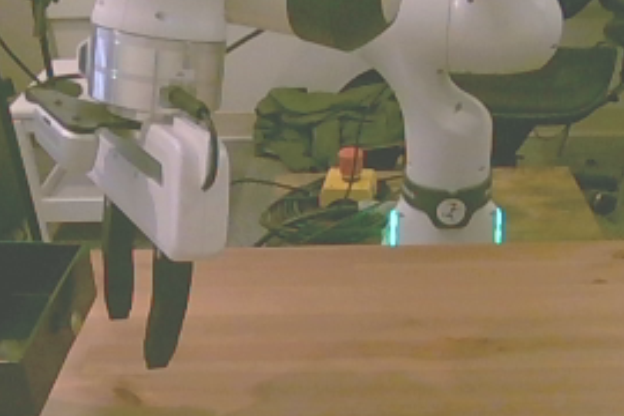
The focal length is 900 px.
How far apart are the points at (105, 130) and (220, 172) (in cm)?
15.5
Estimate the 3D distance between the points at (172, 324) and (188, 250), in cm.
8.6
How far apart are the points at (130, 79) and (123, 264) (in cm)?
16.9
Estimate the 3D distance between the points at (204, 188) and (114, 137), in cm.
13.3
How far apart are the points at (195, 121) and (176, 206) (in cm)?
5.3
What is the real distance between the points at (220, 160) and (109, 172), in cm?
13.6
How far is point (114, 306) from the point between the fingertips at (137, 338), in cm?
4.1
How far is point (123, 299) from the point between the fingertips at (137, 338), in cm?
4.2
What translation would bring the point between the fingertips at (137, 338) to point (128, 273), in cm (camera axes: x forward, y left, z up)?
1.9, 1.1, 4.9
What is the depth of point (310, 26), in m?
0.595
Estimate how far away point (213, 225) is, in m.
0.544
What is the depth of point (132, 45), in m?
0.544
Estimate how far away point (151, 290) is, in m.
0.601
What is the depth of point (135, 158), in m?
0.597
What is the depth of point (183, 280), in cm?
59.6
